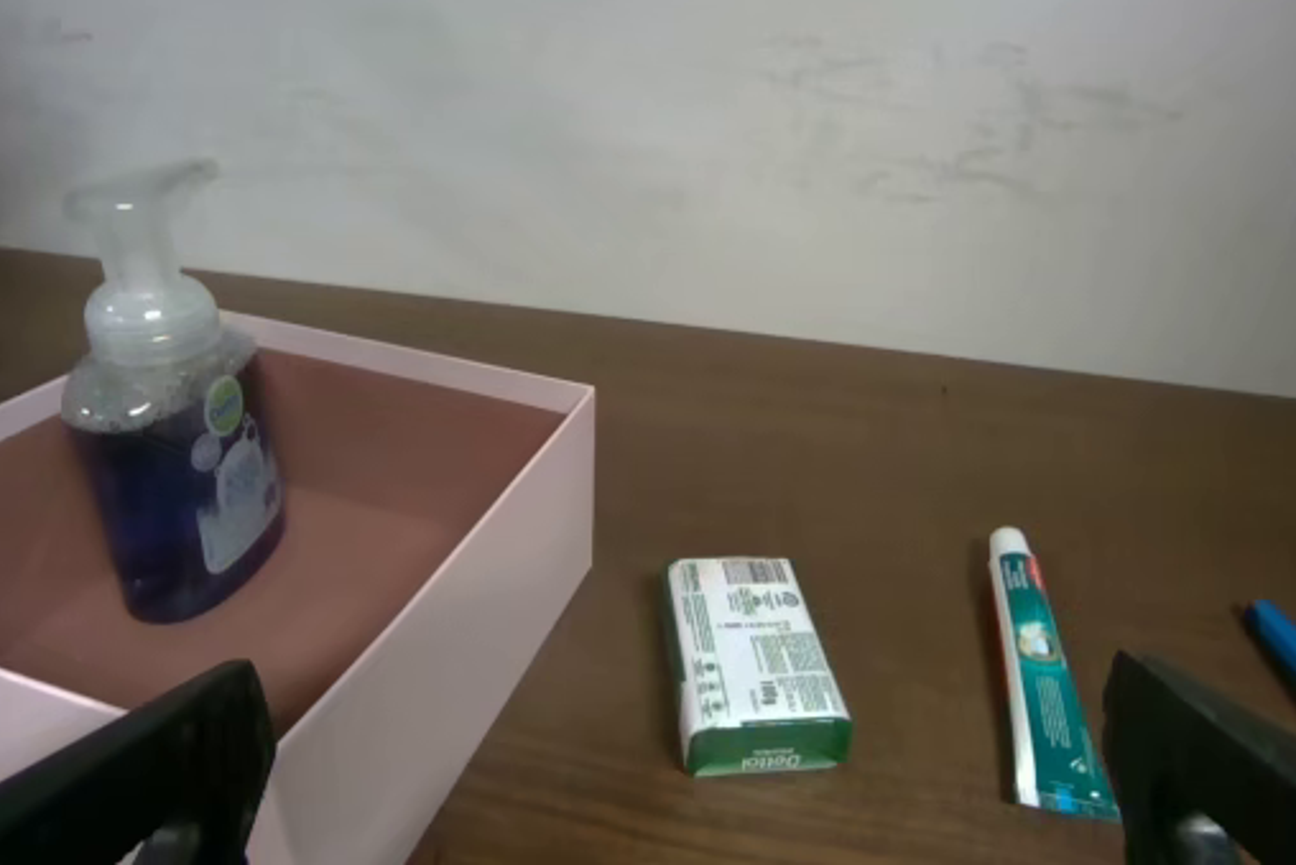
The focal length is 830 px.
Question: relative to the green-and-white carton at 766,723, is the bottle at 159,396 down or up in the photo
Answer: Up.

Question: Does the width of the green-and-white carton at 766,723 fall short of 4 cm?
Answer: Nope.

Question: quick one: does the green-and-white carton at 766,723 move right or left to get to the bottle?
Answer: Left.

